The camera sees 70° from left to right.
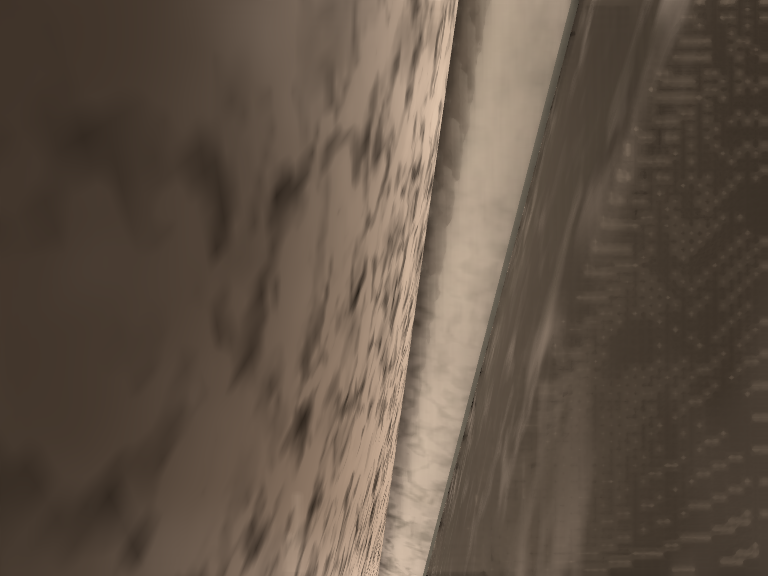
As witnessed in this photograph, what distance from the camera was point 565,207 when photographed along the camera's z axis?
0.227 metres

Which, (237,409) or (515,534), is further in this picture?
(515,534)

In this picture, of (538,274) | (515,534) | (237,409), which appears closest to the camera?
(237,409)

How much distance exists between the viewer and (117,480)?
87mm

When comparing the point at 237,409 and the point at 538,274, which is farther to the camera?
the point at 538,274

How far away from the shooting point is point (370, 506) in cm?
53.3

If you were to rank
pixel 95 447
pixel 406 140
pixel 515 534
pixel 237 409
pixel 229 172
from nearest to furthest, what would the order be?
pixel 95 447 < pixel 229 172 < pixel 237 409 < pixel 515 534 < pixel 406 140

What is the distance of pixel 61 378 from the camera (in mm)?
69

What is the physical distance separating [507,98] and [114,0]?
0.386 meters

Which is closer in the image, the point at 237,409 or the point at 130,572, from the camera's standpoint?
the point at 130,572

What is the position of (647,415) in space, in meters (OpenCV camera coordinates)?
(0.043, 0.021, 0.089)

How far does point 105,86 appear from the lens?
2.60 inches

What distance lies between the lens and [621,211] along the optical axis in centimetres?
13.3

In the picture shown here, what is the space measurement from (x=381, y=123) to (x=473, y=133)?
233mm

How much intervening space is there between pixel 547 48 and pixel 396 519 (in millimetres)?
693

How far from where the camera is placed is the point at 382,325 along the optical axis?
1.142 feet

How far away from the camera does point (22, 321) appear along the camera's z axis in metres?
0.061

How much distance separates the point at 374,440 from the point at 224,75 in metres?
0.386

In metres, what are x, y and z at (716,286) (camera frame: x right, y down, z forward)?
(0.045, 0.000, 0.074)

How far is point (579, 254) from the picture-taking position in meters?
0.175

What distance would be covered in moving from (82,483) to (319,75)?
10.5 centimetres

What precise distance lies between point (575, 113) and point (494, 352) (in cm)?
23.3

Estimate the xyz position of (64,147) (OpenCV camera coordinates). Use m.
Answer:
(-0.036, -0.016, 0.062)
